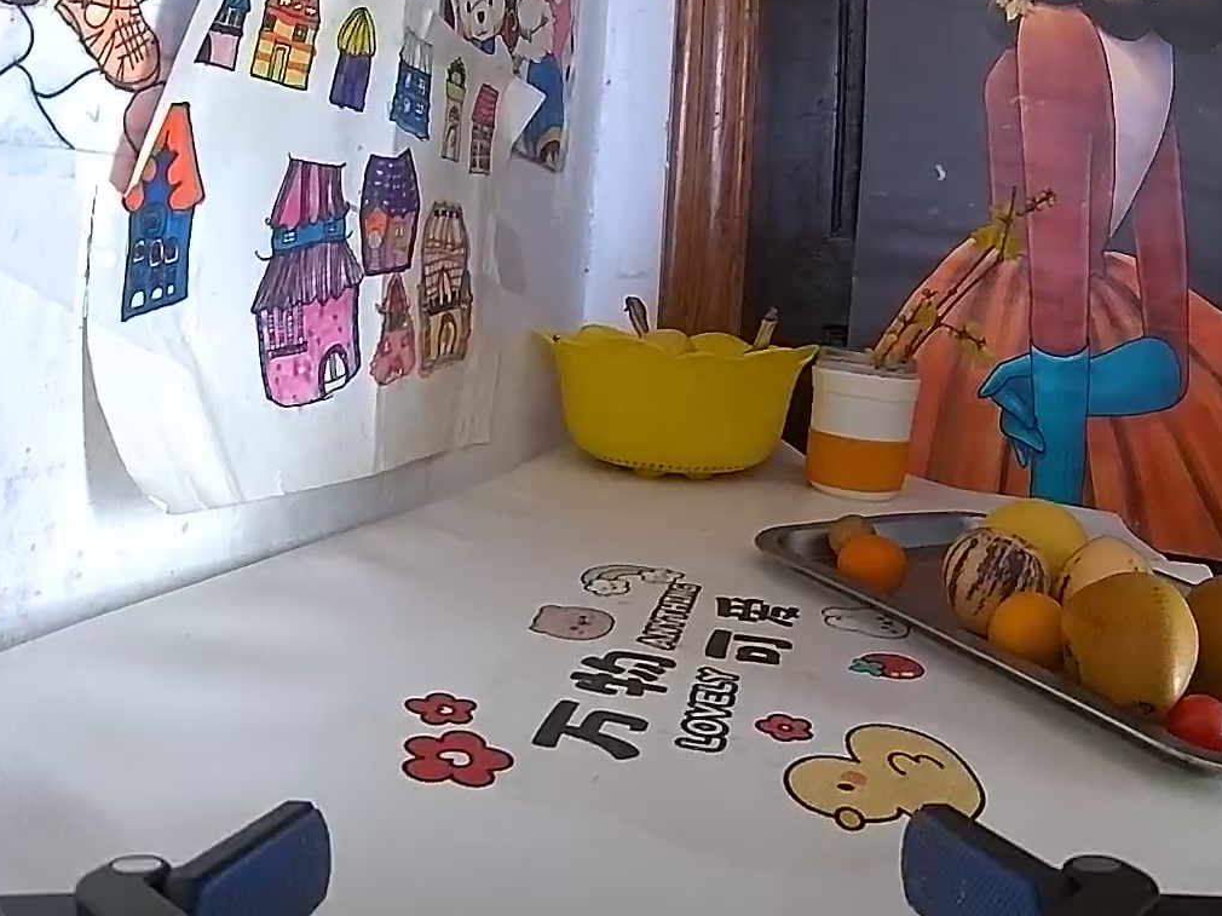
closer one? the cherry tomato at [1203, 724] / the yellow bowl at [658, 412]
the cherry tomato
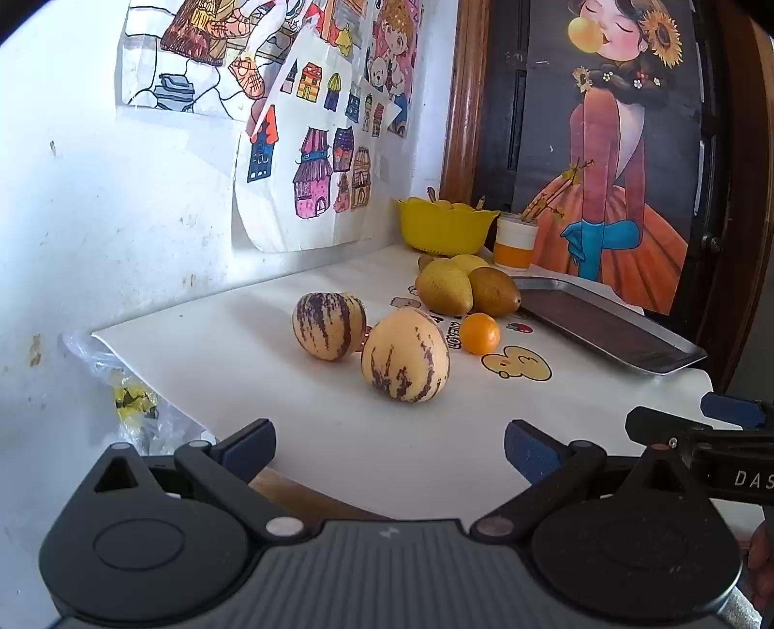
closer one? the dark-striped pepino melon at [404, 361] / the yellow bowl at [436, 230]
the dark-striped pepino melon
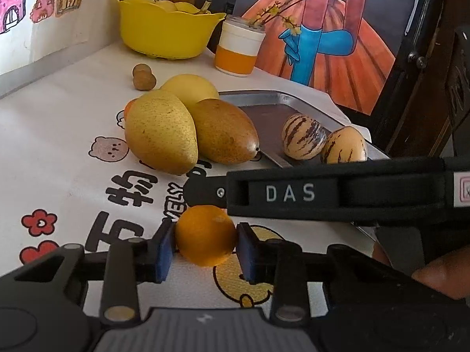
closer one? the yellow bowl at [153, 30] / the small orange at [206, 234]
the small orange
